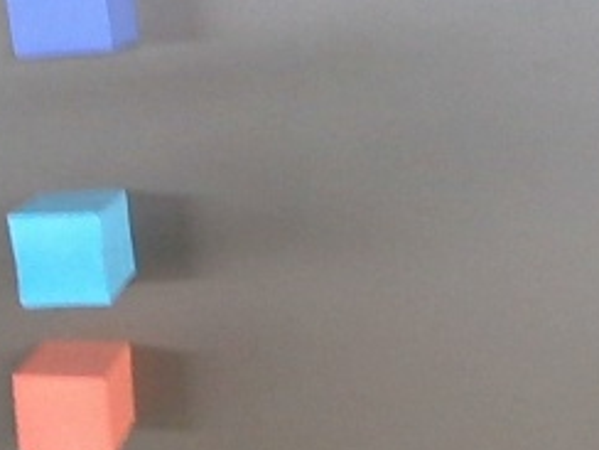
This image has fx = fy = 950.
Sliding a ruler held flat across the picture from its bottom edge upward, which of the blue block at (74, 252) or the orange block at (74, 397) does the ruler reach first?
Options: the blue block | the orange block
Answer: the orange block
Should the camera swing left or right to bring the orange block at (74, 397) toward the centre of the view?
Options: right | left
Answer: left
